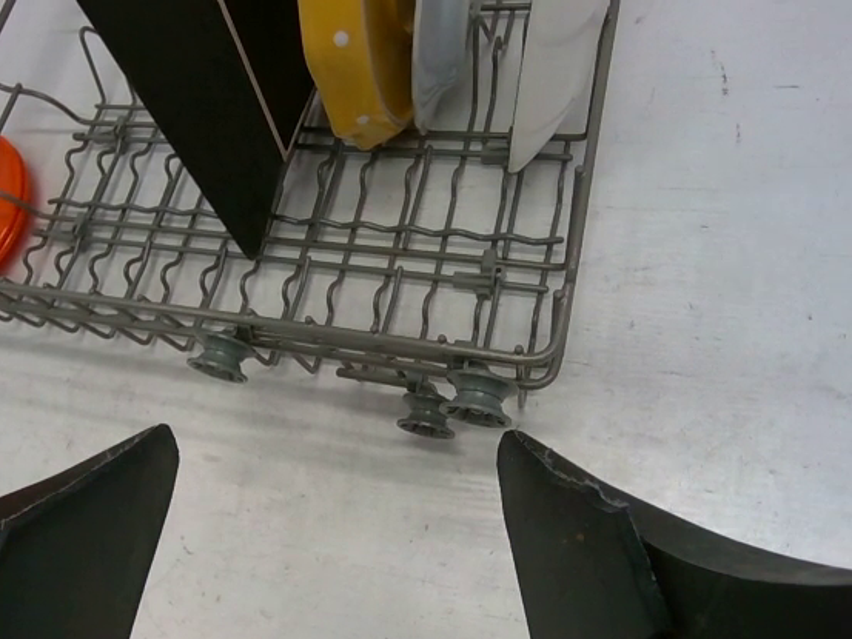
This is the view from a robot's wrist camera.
For alignment with the dish rack near [416, 265], what lateral step should the arm take in mm? Just the number. Count right as positive. 38
How far away from the viewer does the dish rack near [416, 265] sit in mm? Just the number. 357
